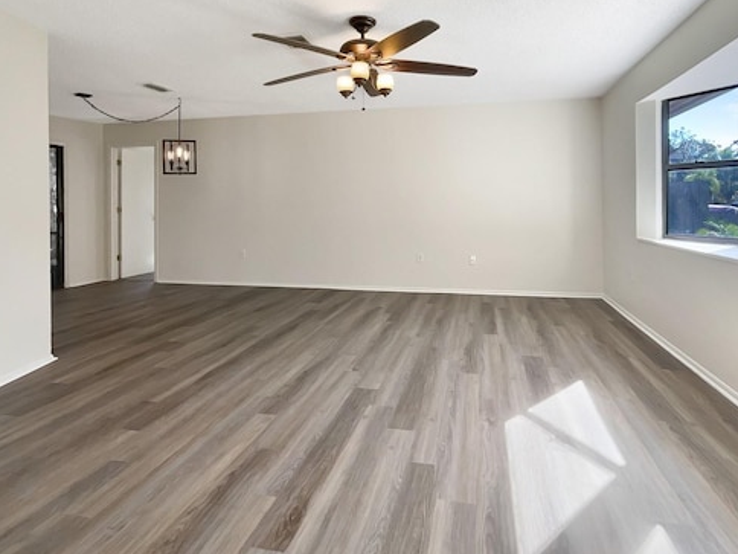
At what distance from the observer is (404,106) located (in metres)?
6.45

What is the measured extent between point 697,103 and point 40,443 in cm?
521

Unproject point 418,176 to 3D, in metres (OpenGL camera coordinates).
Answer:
(0.71, 1.40, -6.61)

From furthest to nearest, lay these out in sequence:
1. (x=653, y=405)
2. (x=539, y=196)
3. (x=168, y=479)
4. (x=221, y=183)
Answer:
1. (x=221, y=183)
2. (x=539, y=196)
3. (x=653, y=405)
4. (x=168, y=479)

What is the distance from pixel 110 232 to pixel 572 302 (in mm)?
7266

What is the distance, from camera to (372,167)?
679 centimetres

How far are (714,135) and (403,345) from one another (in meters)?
3.06

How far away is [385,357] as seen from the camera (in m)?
3.73

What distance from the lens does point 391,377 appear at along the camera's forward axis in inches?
129

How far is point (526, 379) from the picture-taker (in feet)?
10.4

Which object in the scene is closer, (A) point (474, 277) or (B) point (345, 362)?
(B) point (345, 362)

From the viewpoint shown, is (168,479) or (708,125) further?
(708,125)

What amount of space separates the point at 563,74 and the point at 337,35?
2.47 meters

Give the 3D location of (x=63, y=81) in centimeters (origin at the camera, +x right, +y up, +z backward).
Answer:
(-323, 207, -530)

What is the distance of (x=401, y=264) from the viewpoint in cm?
680

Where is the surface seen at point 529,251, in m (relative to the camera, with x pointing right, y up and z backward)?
(2.18, 0.35, -6.27)

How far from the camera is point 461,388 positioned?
3028 mm

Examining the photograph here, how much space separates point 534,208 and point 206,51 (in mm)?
4240

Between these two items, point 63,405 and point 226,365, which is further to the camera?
point 226,365

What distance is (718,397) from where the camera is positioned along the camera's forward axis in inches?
107

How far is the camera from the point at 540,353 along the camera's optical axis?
3731mm

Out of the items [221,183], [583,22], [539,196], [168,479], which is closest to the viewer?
[168,479]

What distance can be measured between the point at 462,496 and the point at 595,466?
0.67 metres
